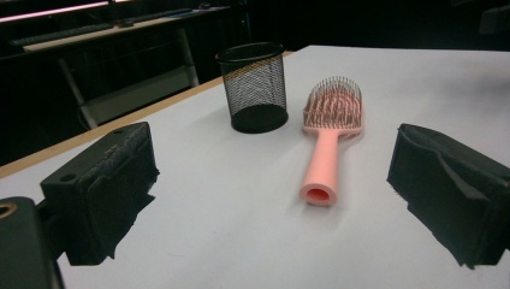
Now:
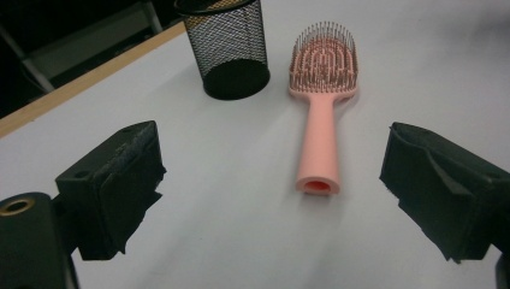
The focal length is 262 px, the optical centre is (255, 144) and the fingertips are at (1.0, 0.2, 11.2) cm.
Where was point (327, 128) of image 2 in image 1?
[331, 152]
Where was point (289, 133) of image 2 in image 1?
[299, 159]
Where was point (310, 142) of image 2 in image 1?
[315, 161]
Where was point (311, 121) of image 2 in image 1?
[317, 148]
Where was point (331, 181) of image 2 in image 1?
[330, 189]
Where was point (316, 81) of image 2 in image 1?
[326, 120]
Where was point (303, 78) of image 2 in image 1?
[315, 118]
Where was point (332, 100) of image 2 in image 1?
[338, 134]
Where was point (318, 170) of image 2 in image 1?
[318, 179]
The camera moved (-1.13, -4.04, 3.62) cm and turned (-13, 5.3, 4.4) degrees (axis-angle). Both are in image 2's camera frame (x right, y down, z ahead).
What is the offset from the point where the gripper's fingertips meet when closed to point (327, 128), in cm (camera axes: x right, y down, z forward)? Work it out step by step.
Match in image 1: (331, 152)
Lens distortion: small
Corrected for the turn = (331, 152) rotated by (13, -5.3, -4.4) degrees = (305, 87)
Disparity in y = 87 - 128 = -41 px
Pixels from centre = 87 - 144 = -57 px
Depth = (focal length · move down - pixels from centre · move ahead) / disparity = (262 · (-4.04) - (-57) · 3.62) / (-41) = (-1058.48 - (-206.34)) / (-41) = -852.14 / (-41) = 20.8 cm
Right of the camera = (x - centre x) · depth / focal length = (327 - 255) · 20.8 / 262 = 5.7 cm
Down from the camera = (y - centre y) · depth / focal length = (128 - 144) · 20.8 / 262 = -1.3 cm
From the fingertips = (right, down, depth) - fingertips = (5.7, -1.3, 20.8) - (1.0, 0.2, 11.2) = (4.7, -1.5, 9.6) cm
Would the fingertips close on that exact spot? no
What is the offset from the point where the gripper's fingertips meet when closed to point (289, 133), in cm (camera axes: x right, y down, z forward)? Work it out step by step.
Match in image 1: (299, 159)
Lens distortion: small
Corrected for the turn = (299, 159) rotated by (13, -5.3, -4.4) degrees = (273, 97)
Disparity in y = 97 - 133 = -36 px
Pixels from centre = 97 - 144 = -47 px
Depth = (focal length · move down - pixels from centre · move ahead) / disparity = (262 · (-4.04) - (-47) · 3.62) / (-36) = (-1058.48 - (-170.14)) / (-36) = -888.34 / (-36) = 24.7 cm
Right of the camera = (x - centre x) · depth / focal length = (289 - 255) · 24.7 / 262 = 3.2 cm
Down from the camera = (y - centre y) · depth / focal length = (133 - 144) · 24.7 / 262 = -1.0 cm
From the fingertips = (right, down, depth) - fingertips = (3.2, -1.0, 24.7) - (1.0, 0.2, 11.2) = (2.2, -1.2, 13.5) cm
Would the fingertips close on that exact spot? no
